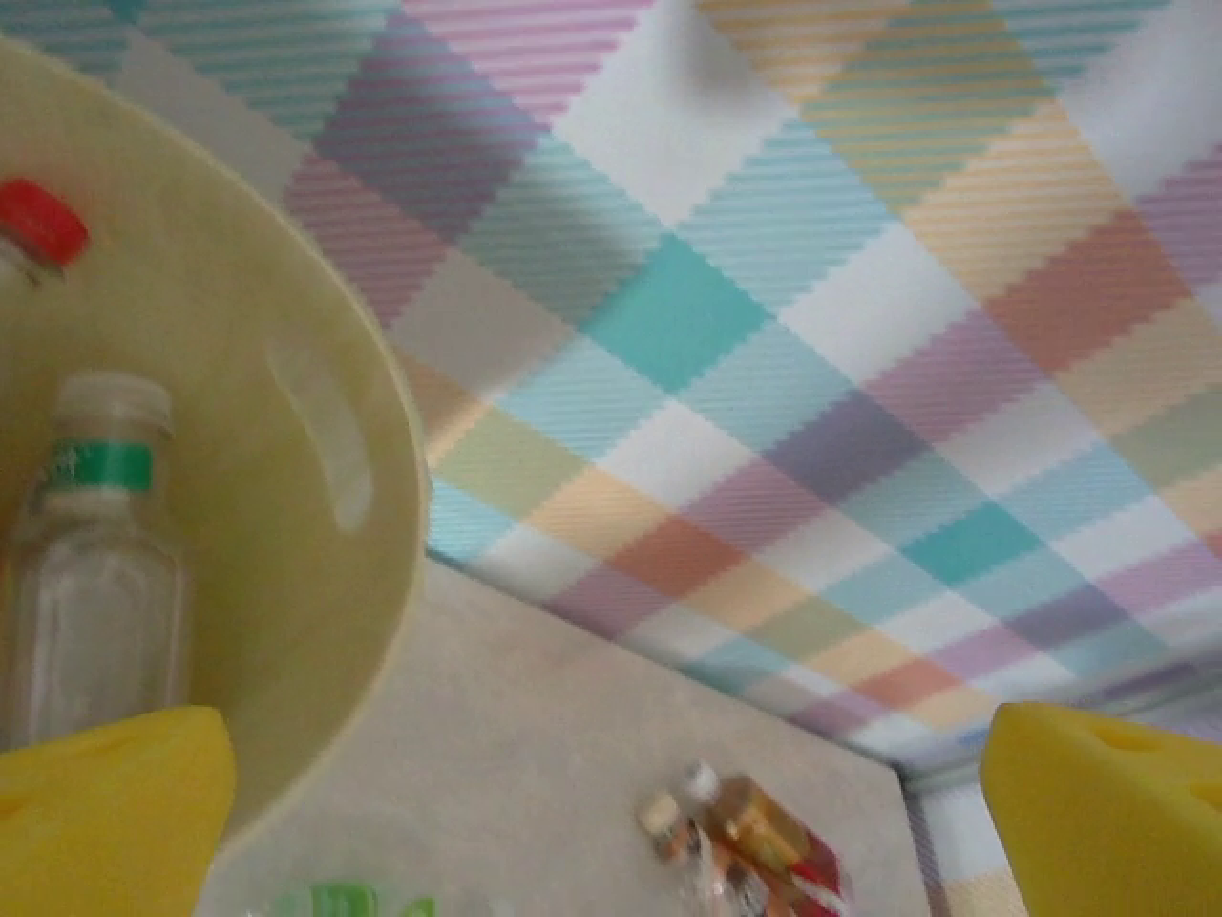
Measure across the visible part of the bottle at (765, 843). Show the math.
Actual size ≈ 5.5 cm
Endpoints: (750, 860), (792, 815)
Apparent size = √((792 - 750)² + (860 - 815)²) = 62 px
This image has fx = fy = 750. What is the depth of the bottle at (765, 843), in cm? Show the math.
Distance = focal length × actual size / apparent size = 750 × 5.5 / 62 = 66.5 cm
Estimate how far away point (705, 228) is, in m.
0.417
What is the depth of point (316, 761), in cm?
18.0
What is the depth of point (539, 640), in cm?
65.4
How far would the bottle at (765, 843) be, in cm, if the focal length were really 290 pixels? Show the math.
Distance = focal length × actual size / apparent size = 290 × 5.5 / 62 = 25.7 cm
